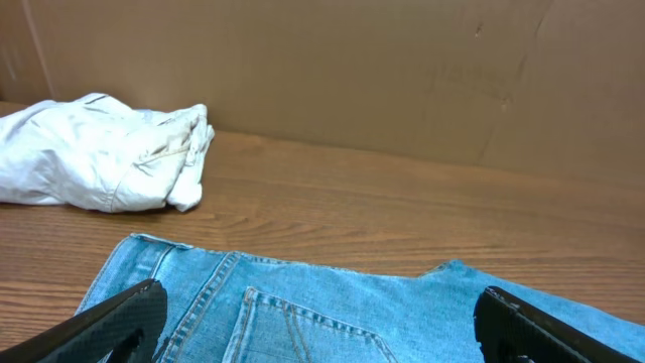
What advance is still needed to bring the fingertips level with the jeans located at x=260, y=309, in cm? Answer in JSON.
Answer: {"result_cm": 12.6}
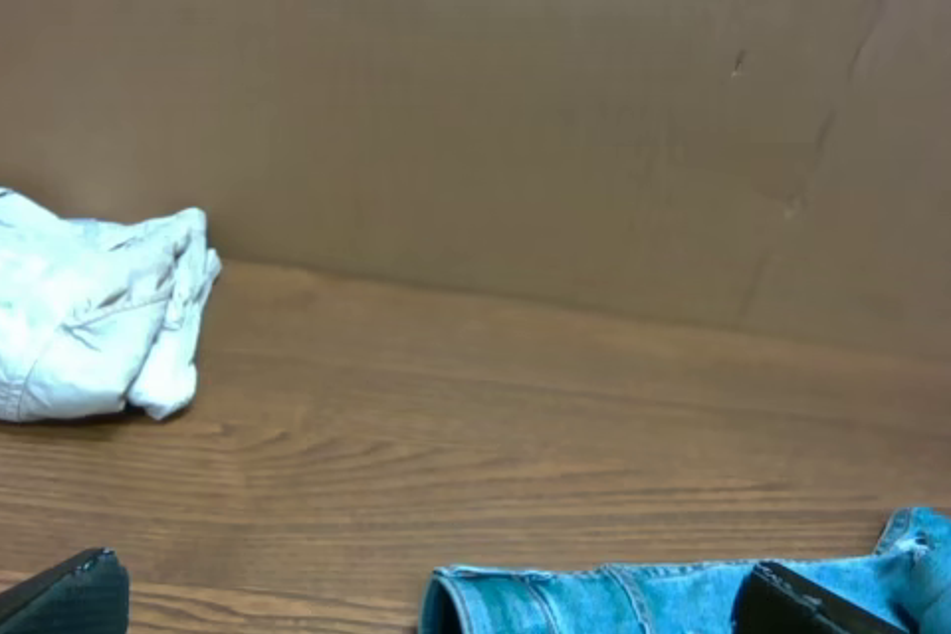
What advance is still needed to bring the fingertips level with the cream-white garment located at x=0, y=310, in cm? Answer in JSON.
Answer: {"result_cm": 26.7}
